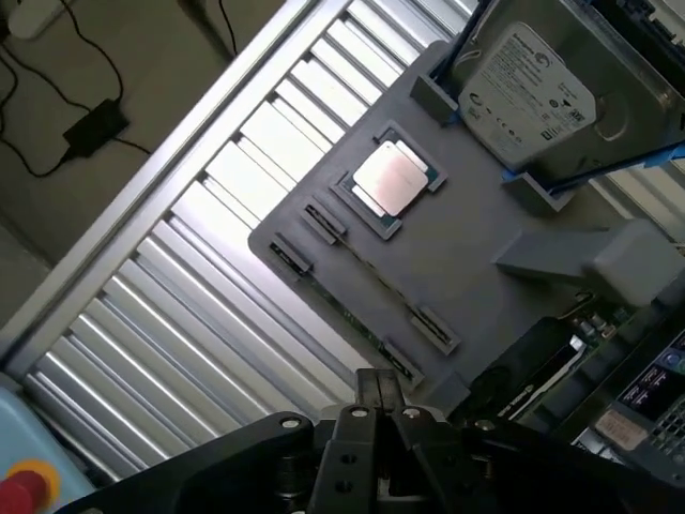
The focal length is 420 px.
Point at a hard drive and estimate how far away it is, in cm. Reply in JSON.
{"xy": [523, 91], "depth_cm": 21.8}
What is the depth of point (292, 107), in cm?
31.5
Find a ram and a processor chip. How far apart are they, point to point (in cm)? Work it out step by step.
Ram: pixel (353, 314), depth ≈ 31.1 cm
Processor chip: pixel (394, 180), depth ≈ 29.3 cm
Offset across the image ≈ 9.9 cm
Depth offset = 31.1 - 29.3 = 1.8 cm
Straight-line distance = √(offset across the image² + depth offset²) = √(9.9² + 1.8²) = 10.1 cm
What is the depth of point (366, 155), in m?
0.305
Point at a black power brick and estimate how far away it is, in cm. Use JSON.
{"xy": [96, 125], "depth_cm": 115.3}
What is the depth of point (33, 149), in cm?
116.3
